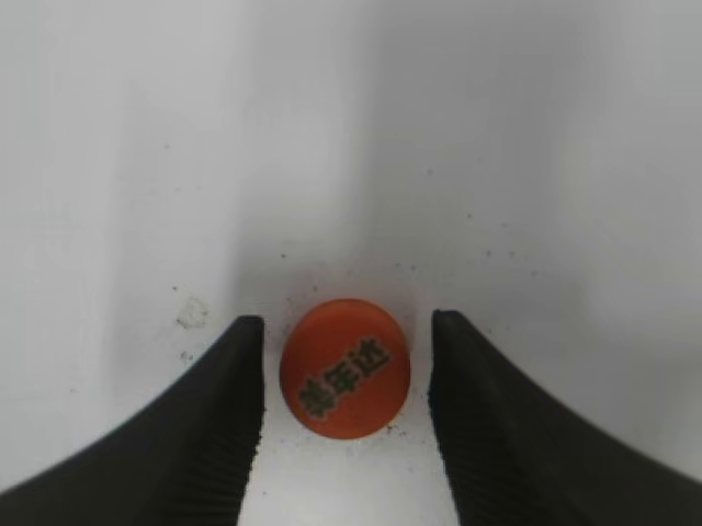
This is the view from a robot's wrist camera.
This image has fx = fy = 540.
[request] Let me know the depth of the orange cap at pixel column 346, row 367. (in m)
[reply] It's 0.108 m away.
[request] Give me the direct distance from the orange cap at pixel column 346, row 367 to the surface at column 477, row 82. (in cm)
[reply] Somewhere around 7.0 cm.
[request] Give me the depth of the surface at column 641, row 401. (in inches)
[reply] Depth: 5.0 in.
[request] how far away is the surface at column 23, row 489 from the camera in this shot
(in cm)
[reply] Estimated at 6.1 cm.
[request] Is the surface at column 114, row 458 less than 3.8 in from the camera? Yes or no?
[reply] Yes.
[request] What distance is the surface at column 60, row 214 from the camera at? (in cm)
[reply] The depth is 13.2 cm.
